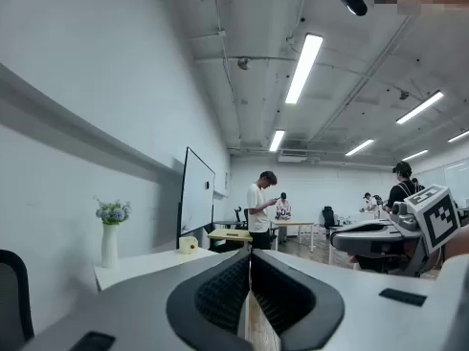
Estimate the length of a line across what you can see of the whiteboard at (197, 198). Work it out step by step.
True size ≈ 93.8 cm
Endpoints: (195, 230), (200, 159)
Size in the image = √((200 - 195)² + (230 - 159)²) = 71 px
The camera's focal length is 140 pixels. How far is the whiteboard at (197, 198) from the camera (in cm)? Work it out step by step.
Depth = focal length × true size / size in the image = 140 × 93.8 / 71 = 185.0 cm
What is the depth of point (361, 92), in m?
2.562
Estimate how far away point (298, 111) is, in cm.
351.4
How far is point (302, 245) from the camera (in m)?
4.292
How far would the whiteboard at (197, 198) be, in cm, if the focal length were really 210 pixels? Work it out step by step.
Depth = focal length × true size / size in the image = 210 × 93.8 / 71 = 277.4 cm
